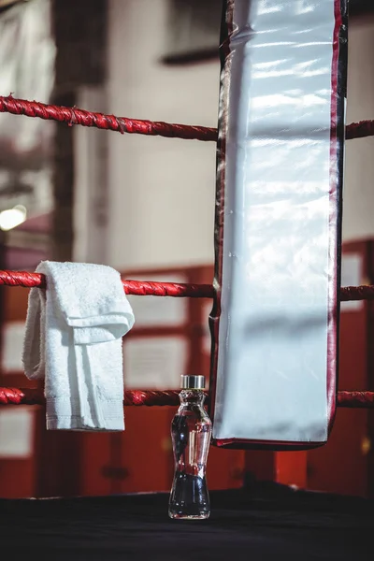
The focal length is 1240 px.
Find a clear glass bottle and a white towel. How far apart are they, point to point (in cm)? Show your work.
Clear glass bottle: at (190, 453), depth ≈ 216.8 cm
White towel: at (79, 345), depth ≈ 215.3 cm
Offset across the image ≈ 27.0 cm
Depth offset = 216.8 − 215.3 = 1.5 cm
Distance = √(offset across the image² + depth offset²) = √(27.0² + 1.5²) = 27.0 cm
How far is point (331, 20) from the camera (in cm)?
240.4
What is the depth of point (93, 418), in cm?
214.3
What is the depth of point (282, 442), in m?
2.31
